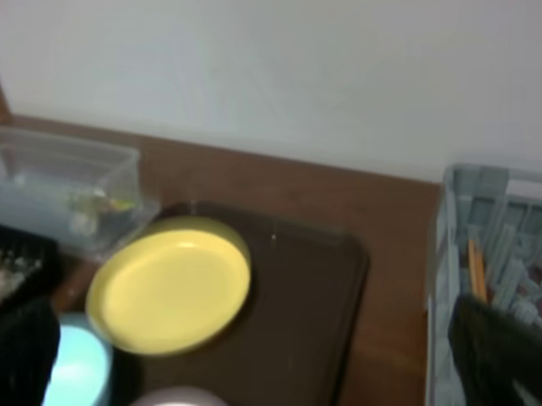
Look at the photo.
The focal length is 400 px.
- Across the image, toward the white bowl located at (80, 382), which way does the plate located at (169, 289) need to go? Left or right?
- Left
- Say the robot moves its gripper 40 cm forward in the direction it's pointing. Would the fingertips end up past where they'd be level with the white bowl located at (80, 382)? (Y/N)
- Y
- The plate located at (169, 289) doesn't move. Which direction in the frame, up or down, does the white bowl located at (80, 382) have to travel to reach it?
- Up
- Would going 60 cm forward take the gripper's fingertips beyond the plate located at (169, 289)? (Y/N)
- Y
